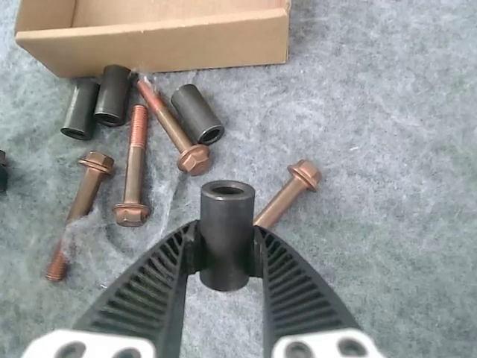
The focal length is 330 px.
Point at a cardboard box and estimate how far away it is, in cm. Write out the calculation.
Pixel: (75, 36)
Edge pixels: (16, 38), (288, 38)
Size in the image = 288 - 16 = 272 px
Physical size ~ 15.7 cm
Distance from the camera = focal length * physical size / size in the image = 330 * 15.7 / 272 = 19.0 cm
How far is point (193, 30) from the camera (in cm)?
18.0
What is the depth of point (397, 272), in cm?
16.9
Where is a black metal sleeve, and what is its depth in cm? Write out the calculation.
Pixel: (80, 123)
Edge pixels: (74, 138), (93, 82)
Size in the image = sqrt((93 - 74)**2 + (138 - 82)**2) = 59 px
Physical size ~ 3.9 cm
Distance from the camera = focal length * physical size / size in the image = 330 * 3.9 / 59 = 21.8 cm
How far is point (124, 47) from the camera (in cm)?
19.3
